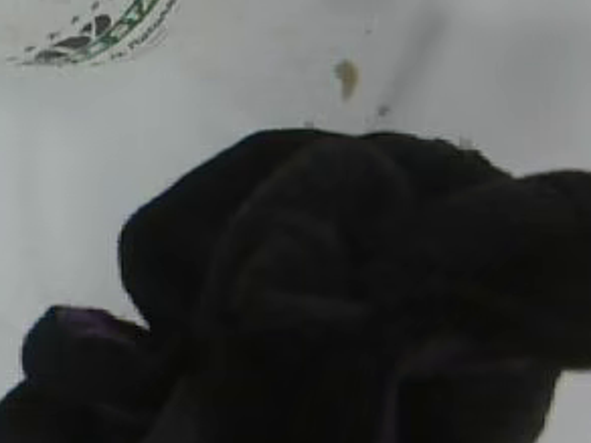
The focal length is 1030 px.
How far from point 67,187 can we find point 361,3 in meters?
0.103

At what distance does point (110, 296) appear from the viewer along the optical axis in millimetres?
299

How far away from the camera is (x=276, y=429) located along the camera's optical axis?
0.328 feet

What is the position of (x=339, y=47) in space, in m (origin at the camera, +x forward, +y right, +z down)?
(0.272, 0.011, -0.046)

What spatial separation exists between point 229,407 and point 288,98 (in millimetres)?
181

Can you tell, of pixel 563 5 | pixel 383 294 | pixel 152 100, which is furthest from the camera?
pixel 152 100

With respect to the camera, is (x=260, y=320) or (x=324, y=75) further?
(x=324, y=75)

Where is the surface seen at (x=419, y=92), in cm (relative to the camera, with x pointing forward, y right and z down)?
(26.3, 3.2, -3.3)

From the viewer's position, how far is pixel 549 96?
0.250 m

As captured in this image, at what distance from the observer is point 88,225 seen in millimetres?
302

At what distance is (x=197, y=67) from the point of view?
288 millimetres

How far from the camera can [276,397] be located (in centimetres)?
10.2

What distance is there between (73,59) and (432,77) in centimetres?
8.9

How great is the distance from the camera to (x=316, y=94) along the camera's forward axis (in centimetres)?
27.4

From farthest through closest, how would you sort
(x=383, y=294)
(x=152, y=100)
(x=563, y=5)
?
(x=152, y=100) > (x=563, y=5) > (x=383, y=294)

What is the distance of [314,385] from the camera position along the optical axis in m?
0.102

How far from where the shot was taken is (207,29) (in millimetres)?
278

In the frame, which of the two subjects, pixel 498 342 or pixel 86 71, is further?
pixel 86 71

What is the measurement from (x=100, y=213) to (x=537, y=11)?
13.4cm

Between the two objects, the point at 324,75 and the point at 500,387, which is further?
the point at 324,75

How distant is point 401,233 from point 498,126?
0.489 feet

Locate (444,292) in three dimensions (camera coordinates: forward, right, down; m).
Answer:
(0.109, 0.015, 0.007)

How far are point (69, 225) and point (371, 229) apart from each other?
203 millimetres
